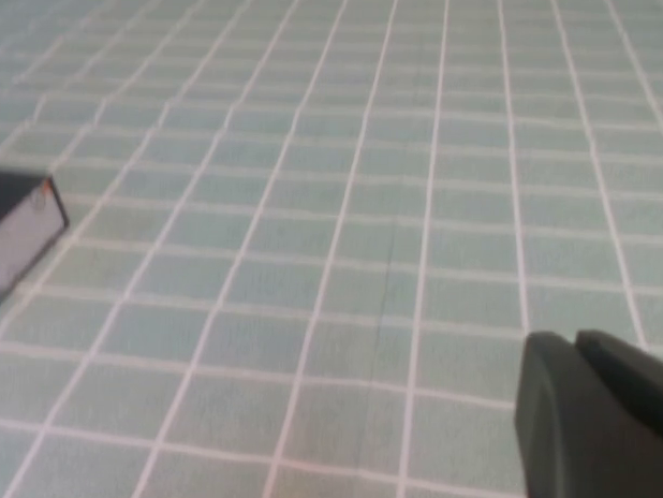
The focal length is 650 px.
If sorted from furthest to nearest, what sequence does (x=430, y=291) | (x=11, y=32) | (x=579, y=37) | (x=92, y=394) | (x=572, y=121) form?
(x=11, y=32) → (x=579, y=37) → (x=572, y=121) → (x=430, y=291) → (x=92, y=394)

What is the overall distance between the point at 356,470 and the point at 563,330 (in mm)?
123

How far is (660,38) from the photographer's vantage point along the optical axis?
0.558 meters

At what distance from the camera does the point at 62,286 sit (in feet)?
1.130

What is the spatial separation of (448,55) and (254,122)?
0.607 ft

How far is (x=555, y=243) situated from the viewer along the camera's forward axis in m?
0.356

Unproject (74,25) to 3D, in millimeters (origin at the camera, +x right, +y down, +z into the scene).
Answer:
(-251, -219, 645)

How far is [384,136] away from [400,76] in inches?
3.77

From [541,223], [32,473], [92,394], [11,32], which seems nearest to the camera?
[32,473]

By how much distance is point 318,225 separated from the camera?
14.82 inches

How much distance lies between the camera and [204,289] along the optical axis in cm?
33.8

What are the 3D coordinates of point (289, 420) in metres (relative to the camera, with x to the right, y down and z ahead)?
(-0.018, 0.072, 0.272)

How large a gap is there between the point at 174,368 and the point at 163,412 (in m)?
0.024

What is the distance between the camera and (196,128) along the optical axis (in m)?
0.474

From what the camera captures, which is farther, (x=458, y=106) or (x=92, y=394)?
(x=458, y=106)

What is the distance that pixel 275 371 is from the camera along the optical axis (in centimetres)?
29.3

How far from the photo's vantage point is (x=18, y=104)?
1.687ft

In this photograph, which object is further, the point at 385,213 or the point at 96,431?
the point at 385,213

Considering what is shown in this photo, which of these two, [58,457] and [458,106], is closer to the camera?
[58,457]

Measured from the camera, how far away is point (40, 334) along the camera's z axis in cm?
31.7

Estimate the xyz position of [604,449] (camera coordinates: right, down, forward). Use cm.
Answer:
(2.5, 1.9, 6.1)

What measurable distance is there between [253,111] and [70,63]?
0.195 metres

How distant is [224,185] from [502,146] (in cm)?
18.4
